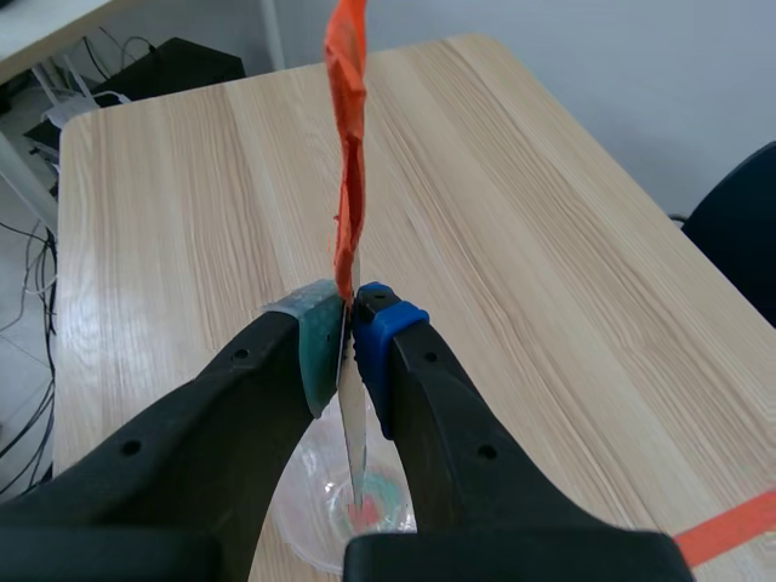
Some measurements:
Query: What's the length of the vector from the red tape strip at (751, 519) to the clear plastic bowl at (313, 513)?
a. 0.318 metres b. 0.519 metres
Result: a
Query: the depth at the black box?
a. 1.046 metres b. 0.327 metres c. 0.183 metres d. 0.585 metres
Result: a
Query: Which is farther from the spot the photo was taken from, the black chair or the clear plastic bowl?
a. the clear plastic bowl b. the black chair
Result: b
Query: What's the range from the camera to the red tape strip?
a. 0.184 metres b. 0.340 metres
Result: b
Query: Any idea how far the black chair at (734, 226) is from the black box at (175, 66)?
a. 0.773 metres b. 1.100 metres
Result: b
